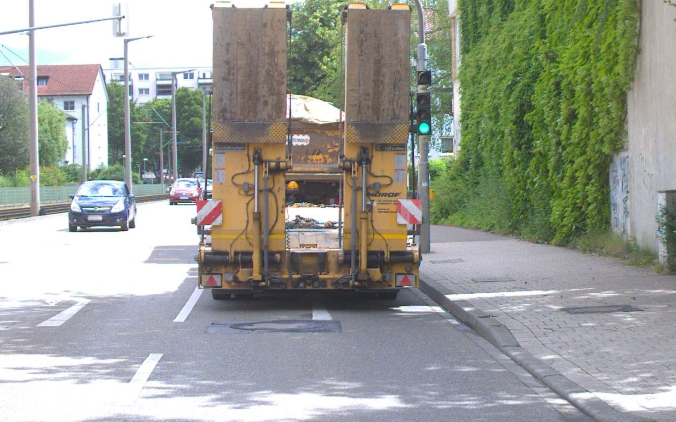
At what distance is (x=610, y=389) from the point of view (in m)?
11.4

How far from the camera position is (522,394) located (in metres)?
11.6

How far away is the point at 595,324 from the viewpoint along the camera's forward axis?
15207 mm

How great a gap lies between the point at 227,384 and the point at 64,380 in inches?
50.2

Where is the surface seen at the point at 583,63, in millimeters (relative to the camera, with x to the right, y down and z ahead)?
(4416, -2642, 28281)

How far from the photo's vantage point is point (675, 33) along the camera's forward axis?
22490mm

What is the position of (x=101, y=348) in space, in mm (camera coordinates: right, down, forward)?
(-2158, 1247, 14403)

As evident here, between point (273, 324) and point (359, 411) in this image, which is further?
point (273, 324)

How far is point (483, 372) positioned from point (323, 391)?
1719mm

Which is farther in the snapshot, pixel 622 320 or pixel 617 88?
pixel 617 88

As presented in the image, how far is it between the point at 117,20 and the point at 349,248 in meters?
31.0

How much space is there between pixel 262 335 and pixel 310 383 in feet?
12.0

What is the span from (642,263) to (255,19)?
8.82 meters

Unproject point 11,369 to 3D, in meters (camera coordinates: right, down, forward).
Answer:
(-2.64, 1.28, 12.82)

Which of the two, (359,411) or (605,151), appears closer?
(359,411)

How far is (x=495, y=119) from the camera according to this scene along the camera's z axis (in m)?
42.5

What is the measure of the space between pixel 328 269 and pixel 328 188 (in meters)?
11.5

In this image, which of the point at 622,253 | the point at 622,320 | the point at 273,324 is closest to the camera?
the point at 622,320

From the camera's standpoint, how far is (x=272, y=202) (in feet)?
57.0

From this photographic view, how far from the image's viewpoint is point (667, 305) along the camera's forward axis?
1676 centimetres

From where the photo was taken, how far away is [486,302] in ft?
60.1

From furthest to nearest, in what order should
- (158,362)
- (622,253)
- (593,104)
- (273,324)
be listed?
(593,104) > (622,253) > (273,324) > (158,362)

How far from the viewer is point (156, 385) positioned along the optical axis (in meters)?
11.8
